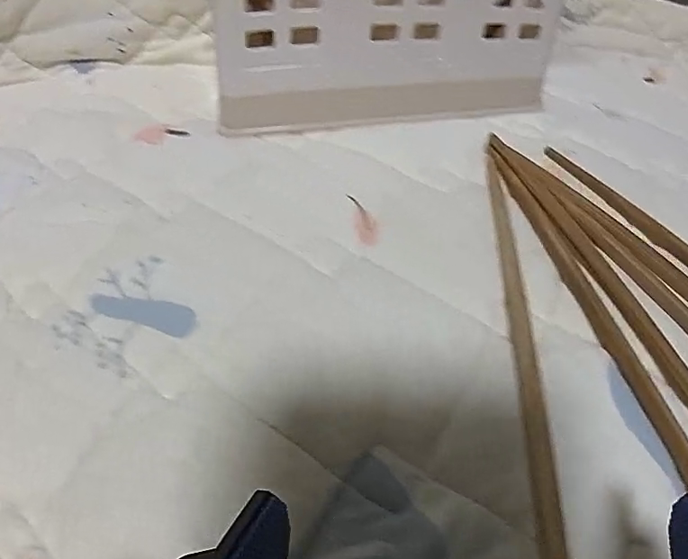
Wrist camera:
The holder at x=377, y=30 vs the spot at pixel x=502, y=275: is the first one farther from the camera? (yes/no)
Yes.
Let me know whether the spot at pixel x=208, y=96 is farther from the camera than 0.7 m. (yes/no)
No.
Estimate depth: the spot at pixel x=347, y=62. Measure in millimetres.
268
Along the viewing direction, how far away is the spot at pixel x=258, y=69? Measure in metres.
0.266
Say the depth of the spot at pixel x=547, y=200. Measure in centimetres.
23.4
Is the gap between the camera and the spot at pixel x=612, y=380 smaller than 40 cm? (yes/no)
Yes.
